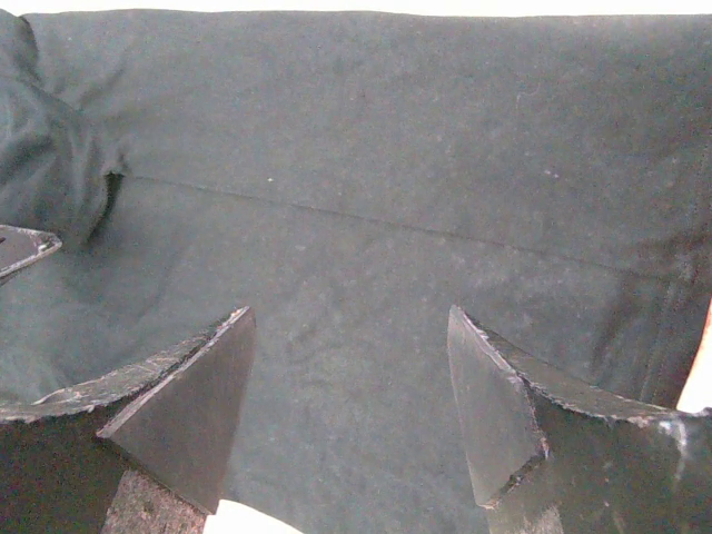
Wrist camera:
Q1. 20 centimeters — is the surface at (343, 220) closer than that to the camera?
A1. No.

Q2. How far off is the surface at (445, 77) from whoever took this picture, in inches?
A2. Approximately 10 inches.

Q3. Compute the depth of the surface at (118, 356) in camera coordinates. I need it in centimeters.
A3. I'd estimate 37 centimeters.

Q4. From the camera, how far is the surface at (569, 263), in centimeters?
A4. Somewhere near 24 centimeters.

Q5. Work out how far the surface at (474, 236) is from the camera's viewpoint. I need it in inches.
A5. 10 inches or so.

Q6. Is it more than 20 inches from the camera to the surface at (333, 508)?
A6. No.

